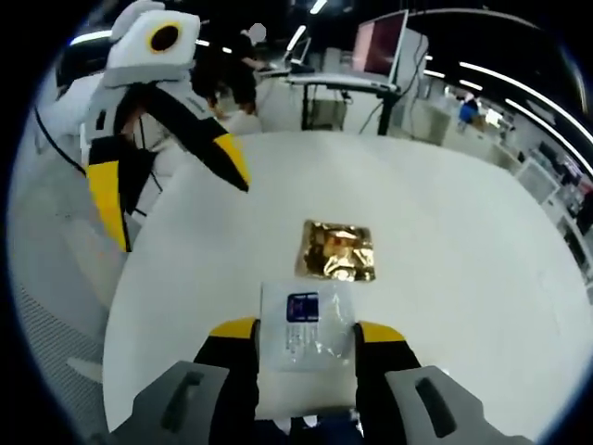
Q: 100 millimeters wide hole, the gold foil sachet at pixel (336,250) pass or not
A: Yes.
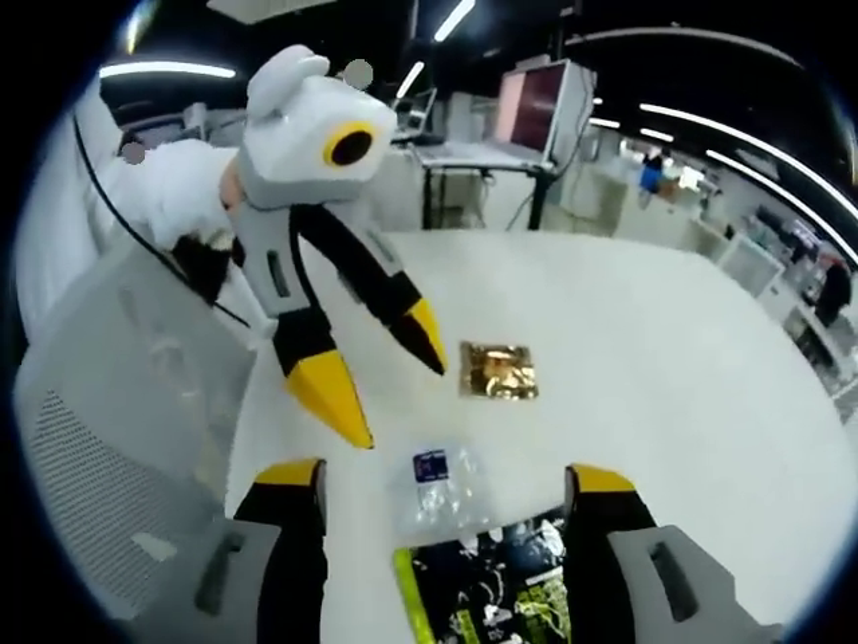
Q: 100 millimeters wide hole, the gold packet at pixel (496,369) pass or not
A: Yes.
